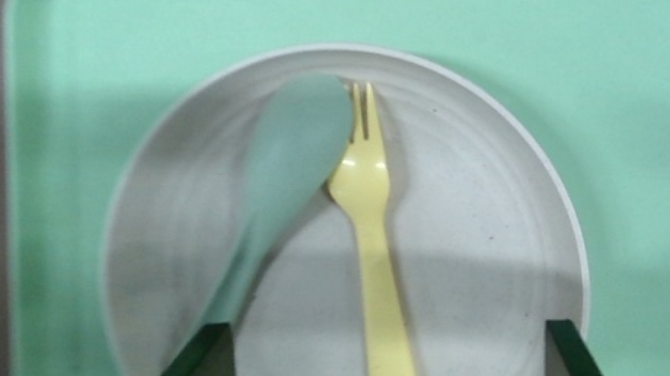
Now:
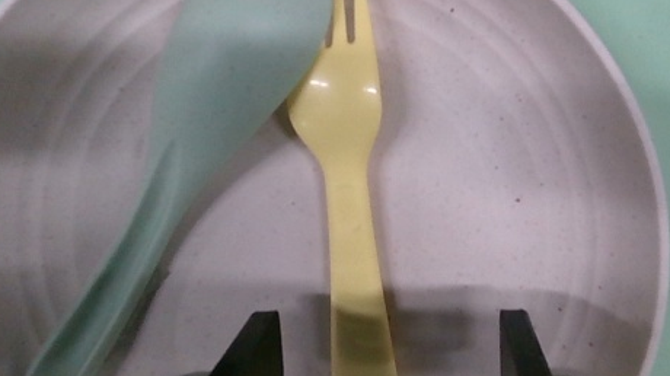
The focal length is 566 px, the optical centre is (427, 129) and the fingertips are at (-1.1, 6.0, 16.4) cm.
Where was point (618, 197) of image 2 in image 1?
[556, 234]
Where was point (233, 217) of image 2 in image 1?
[297, 256]
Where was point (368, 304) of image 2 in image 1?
[389, 314]
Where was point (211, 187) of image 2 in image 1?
[282, 238]
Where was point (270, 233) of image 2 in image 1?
[321, 266]
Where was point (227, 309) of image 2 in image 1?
[296, 319]
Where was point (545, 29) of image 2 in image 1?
[495, 123]
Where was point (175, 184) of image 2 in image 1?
[258, 239]
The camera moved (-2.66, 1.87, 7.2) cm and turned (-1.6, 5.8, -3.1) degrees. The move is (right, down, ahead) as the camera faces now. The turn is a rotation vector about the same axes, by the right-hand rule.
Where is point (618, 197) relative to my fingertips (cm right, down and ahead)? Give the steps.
Same point in image 1: (556, 234)
Lens distortion: small
Corrected for the turn = (556, 234) rotated by (1.6, -5.8, 3.1) degrees = (491, 221)
Parallax in x = 491 − 618 = -127 px
Pixels from centre = 491 − 427 = 64 px
Depth = (focal length × move right − pixels from centre × move ahead) ÷ parallax = (566 × (-2.66) − 64 × 7.2) ÷ (-127) = (-1505.56 − 460.8) ÷ (-127) = -1966.36 ÷ (-127) = 15.5 cm
Right of the camera = (x − centre x) × depth ÷ focal length = (618 − 427) × 15.5 ÷ 566 = 5.2 cm
Down from the camera = (y − centre y) × depth ÷ focal length = (197 − 129) × 15.5 ÷ 566 = 1.9 cm
Offset = (right, down, depth) − fingertips = (5.2, 1.9, 15.5) − (-1.1, 6.0, 16.4) = (6.3, -4.1, -0.9) cm
Between the fingers? no
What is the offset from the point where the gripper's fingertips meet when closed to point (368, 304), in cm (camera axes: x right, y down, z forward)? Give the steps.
Same point in image 1: (389, 314)
Lens distortion: small
Corrected for the turn = (389, 314) rotated by (1.6, -5.8, 3.1) degrees = (322, 295)
Parallax in x = 322 − 368 = -46 px
Pixels from centre = 322 − 427 = -105 px
Depth = (focal length × move right − pixels from centre × move ahead) ÷ parallax = (566 × (-2.66) − (-105) × 7.2) ÷ (-46) = (-1505.56 − (-756)) ÷ (-46) = -749.56 ÷ (-46) = 16.3 cm
Right of the camera = (x − centre x) × depth ÷ focal length = (368 − 427) × 16.3 ÷ 566 = -1.7 cm
Down from the camera = (y − centre y) × depth ÷ focal length = (304 − 129) × 16.3 ÷ 566 = 5.0 cm
Offset = (right, down, depth) − fingertips = (-1.7, 5.0, 16.3) − (-1.1, 6.0, 16.4) = (-0.6, -1.0, -0.1) cm
Between the fingers? yes
